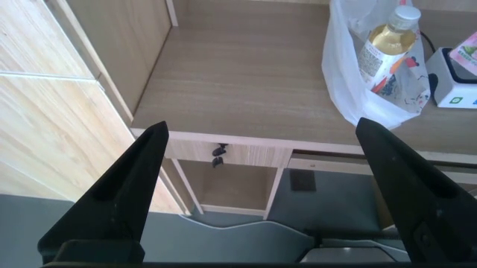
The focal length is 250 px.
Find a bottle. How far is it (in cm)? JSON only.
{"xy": [391, 39], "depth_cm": 39.8}
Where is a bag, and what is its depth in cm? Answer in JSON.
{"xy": [390, 107], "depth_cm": 38.9}
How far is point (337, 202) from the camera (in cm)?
112.9
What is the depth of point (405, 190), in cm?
9.2
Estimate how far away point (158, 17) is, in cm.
56.6
